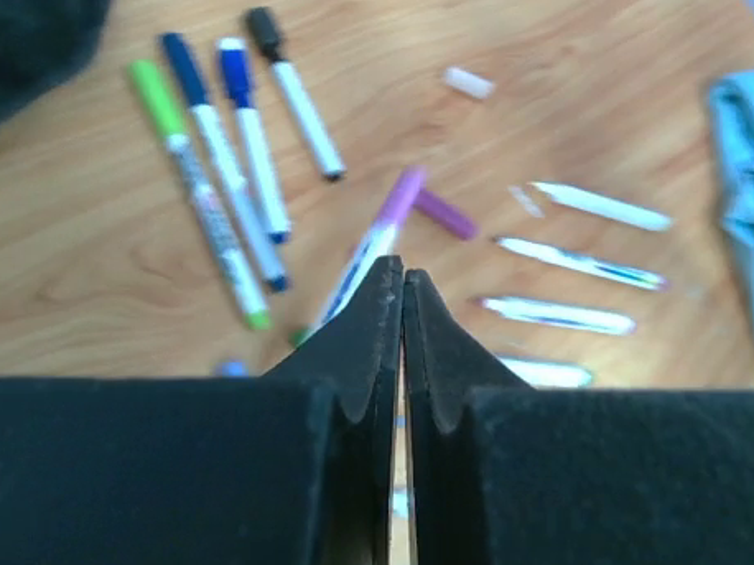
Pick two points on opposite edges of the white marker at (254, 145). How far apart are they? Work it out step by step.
Real span ~ 11.0 cm
Edge pixels: (227, 39), (279, 243)
Apparent span = sqrt((279 - 227)**2 + (243 - 39)**2) = 211 px
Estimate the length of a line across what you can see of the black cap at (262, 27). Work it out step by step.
Real span ~ 3.0 cm
Edge pixels: (253, 9), (278, 59)
Apparent span = sqrt((278 - 253)**2 + (59 - 9)**2) = 56 px
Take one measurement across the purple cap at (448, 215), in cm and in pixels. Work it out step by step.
Real span ~ 3.9 cm
Edge pixels: (419, 196), (475, 234)
Apparent span = sqrt((475 - 419)**2 + (234 - 196)**2) = 68 px
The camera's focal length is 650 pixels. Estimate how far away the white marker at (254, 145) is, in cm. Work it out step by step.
Distance = focal length * real span / apparent span = 650 * 11.0 / 211 = 33.9 cm
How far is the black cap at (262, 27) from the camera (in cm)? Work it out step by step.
Distance = focal length * real span / apparent span = 650 * 3.0 / 56 = 34.8 cm
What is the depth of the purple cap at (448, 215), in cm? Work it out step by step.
Distance = focal length * real span / apparent span = 650 * 3.9 / 68 = 37.3 cm
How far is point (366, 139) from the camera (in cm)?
36.5
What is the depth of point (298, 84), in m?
0.35
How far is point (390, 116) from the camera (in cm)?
37.8
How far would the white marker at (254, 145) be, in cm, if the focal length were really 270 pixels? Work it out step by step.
Distance = focal length * real span / apparent span = 270 * 11.0 / 211 = 14.1 cm
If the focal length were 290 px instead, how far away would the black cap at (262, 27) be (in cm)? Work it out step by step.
Distance = focal length * real span / apparent span = 290 * 3.0 / 56 = 15.5 cm
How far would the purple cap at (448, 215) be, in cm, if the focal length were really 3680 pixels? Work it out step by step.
Distance = focal length * real span / apparent span = 3680 * 3.9 / 68 = 211.1 cm
